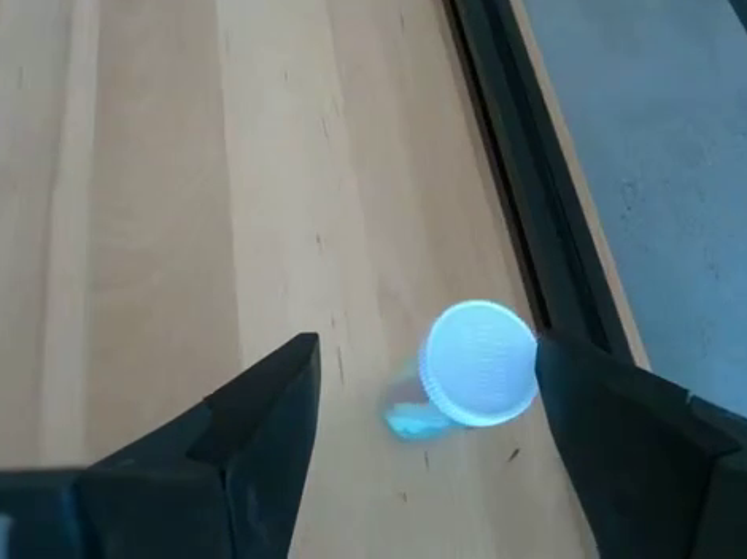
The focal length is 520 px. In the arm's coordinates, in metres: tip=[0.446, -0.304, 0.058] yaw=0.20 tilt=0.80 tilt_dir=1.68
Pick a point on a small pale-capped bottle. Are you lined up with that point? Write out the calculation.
Small pale-capped bottle: at (479, 366)
Spot straight below the gripper: (439, 359)
Offset right in the image ≈ 0.008 m
Offset up in the image ≈ -0.001 m
Image right, in the arm's axes = (cos(yaw), sin(yaw)) = (cos(0.20), sin(0.20)) = (0.980, 0.199)
Image up, in the arm's axes = (-sin(yaw), cos(yaw)) = (-0.199, 0.980)
Move = offset right × image right + offset up × image up = 0.008 × (0.980, 0.199) + (-0.001) × (-0.199, 0.980) = (0.008, 0.001) m
Target = tip + move = (0.446, -0.304) + (0.008, 0.001) = (0.454, -0.303) m
Length of the move = √(0.008² + 0.001²) = 0.008 m
Lined up (within 0.02 m)? 0.008 < 0.02, so yes
